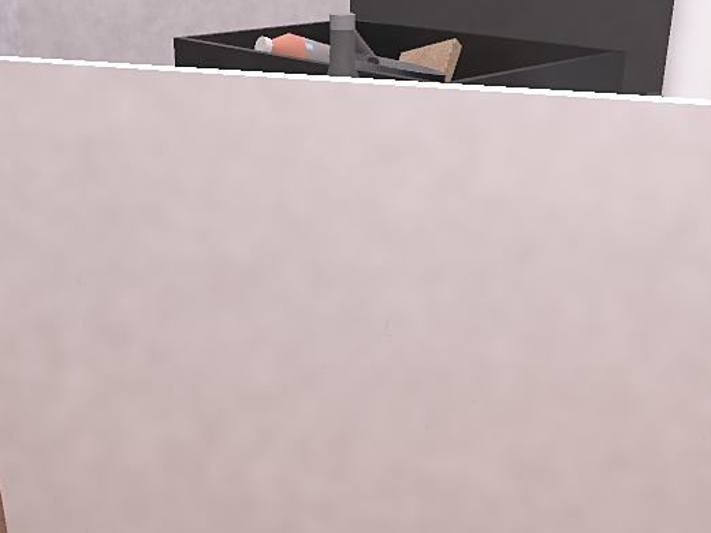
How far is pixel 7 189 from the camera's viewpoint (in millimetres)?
846

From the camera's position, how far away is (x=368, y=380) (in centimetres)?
78.3

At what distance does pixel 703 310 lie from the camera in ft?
2.168

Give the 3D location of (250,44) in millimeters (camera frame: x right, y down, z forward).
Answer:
(-186, -396, 1540)

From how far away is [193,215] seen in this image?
0.783 metres

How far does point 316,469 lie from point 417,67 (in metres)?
0.730

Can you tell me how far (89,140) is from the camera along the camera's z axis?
0.792 metres

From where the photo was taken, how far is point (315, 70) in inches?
47.35

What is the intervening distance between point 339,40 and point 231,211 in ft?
1.151

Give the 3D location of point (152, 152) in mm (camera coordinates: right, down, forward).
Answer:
(-182, -102, 774)

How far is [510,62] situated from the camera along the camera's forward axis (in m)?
1.432

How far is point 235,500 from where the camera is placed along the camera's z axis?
34.99 inches

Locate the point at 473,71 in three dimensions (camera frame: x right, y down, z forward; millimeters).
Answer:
(201, -332, 1492)

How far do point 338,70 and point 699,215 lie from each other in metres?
0.521

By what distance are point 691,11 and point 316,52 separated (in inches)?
24.58

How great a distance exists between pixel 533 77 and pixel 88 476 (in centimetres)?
74.4

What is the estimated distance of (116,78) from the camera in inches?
29.87
